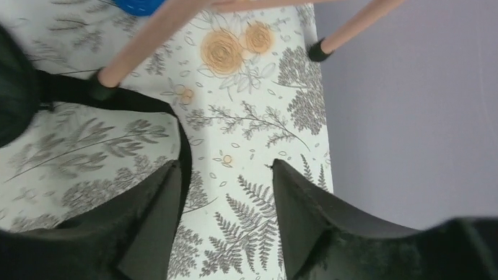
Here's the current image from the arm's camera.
my fingertips and the black bag at pixel (83, 259): how far apart? (Unit: inches) Answer in JSON.
Answer: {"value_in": 4.0}
